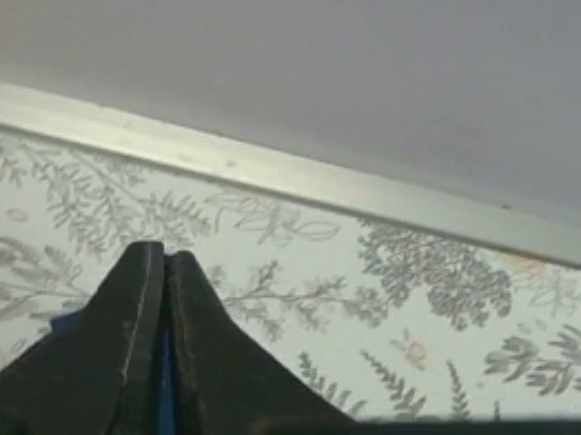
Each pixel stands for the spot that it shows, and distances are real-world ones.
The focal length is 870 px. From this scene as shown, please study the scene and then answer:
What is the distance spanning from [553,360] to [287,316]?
13.6cm

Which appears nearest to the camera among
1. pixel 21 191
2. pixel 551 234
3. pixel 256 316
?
pixel 21 191

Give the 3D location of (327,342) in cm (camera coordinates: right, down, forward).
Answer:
(1.4, 5.3, 38.0)

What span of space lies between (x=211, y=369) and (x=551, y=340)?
1.204 ft

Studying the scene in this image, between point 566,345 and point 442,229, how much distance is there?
0.080 meters

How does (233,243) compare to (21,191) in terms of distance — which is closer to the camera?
(21,191)

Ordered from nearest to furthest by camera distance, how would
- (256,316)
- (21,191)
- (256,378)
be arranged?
(256,378)
(21,191)
(256,316)

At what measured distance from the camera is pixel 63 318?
0.332m

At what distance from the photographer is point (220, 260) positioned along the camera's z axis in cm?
37.1

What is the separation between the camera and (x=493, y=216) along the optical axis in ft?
1.459

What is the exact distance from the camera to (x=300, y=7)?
0.319m

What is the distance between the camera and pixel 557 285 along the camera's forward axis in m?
0.446

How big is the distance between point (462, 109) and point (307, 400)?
1.014ft

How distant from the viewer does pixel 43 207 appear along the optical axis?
0.343m

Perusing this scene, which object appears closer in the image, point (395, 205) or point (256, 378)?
point (256, 378)

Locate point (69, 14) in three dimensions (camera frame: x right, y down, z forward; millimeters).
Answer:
(-86, -79, 327)

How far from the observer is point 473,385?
40.6 cm

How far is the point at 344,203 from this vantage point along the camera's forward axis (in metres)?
0.409

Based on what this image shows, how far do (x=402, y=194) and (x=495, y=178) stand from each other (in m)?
0.046

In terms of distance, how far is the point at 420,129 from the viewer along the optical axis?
0.398m

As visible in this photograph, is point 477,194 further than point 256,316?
Yes

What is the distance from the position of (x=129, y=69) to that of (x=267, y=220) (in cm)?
8.9

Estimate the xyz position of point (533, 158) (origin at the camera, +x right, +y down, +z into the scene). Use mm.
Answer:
(110, -28, 417)
